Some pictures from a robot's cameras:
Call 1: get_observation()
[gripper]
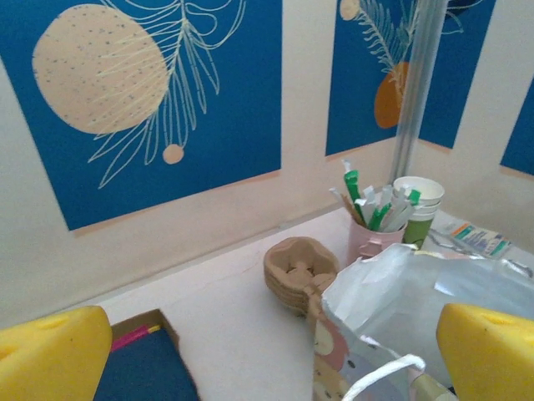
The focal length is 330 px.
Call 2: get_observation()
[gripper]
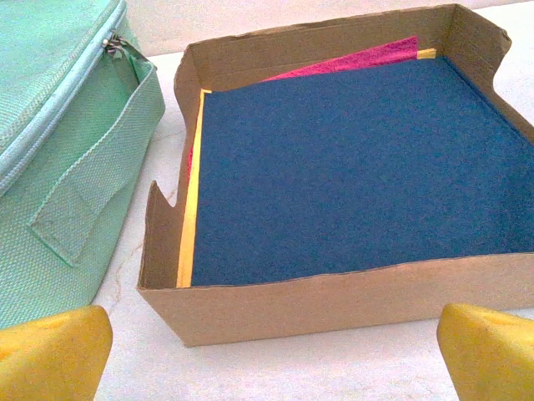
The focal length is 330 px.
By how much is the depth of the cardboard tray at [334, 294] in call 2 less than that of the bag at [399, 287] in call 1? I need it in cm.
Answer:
16.5
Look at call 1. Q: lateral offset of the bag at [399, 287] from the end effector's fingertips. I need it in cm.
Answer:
right by 11.2
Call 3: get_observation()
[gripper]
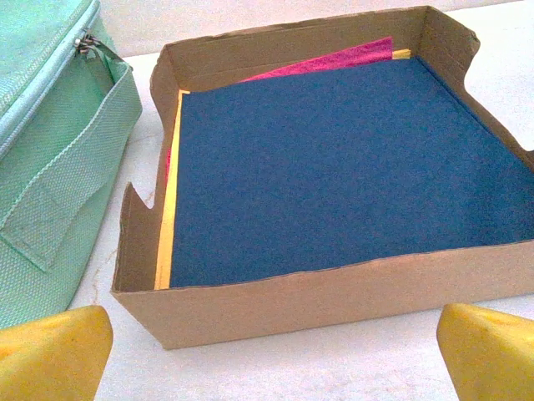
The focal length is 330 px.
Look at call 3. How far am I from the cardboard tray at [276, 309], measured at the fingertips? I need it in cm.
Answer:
3.7
